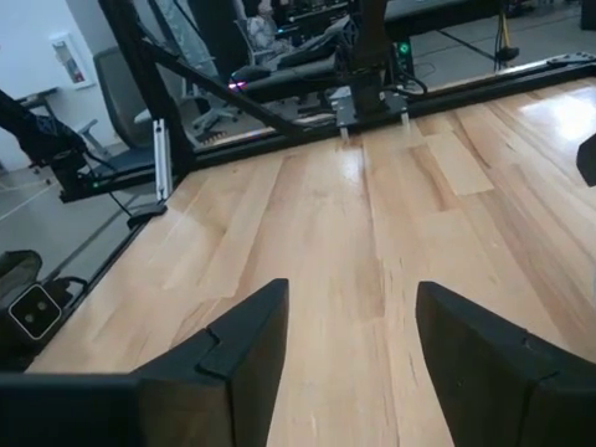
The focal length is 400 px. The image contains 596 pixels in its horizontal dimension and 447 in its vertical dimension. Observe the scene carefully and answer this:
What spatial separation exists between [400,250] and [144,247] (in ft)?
1.141

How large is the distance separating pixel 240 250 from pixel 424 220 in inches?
8.30

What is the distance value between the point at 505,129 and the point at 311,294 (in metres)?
0.391

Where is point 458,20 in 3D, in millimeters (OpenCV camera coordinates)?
(398, -502, 964)

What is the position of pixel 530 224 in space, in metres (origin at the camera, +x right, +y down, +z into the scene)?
(0.217, 0.001, 0.359)

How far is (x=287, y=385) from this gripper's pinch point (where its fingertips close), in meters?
0.210

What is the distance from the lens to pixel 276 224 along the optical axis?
0.504m

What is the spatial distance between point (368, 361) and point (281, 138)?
21.25 inches

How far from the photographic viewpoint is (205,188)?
2.269 ft

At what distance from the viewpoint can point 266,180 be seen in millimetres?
639

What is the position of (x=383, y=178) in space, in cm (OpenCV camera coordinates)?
(11.4, -6.0, 52.9)

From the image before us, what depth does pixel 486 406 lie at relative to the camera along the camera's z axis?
6.8cm

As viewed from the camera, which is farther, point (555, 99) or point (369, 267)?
point (555, 99)

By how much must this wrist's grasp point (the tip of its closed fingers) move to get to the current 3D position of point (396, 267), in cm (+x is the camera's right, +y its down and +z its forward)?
(7.4, 2.2, 25.7)

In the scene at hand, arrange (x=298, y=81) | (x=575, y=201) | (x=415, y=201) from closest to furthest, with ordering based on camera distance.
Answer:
(x=575, y=201)
(x=415, y=201)
(x=298, y=81)

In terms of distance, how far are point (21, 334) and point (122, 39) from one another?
0.503m

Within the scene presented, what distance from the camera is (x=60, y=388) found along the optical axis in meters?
0.036

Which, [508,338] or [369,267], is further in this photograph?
[369,267]

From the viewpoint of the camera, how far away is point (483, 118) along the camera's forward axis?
2.007 ft

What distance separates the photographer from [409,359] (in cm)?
27.8

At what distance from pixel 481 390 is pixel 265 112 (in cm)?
71.4

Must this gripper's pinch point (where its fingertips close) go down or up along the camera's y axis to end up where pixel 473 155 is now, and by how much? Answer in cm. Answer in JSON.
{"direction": "up", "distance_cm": 10.7}

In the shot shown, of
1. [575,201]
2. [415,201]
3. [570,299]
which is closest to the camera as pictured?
[570,299]

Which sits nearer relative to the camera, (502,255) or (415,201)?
(502,255)

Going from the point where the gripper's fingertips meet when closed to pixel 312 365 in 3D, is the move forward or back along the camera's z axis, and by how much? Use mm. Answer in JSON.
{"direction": "forward", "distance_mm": 192}

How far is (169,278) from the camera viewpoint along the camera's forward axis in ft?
1.526

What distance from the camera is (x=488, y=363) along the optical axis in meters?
0.067
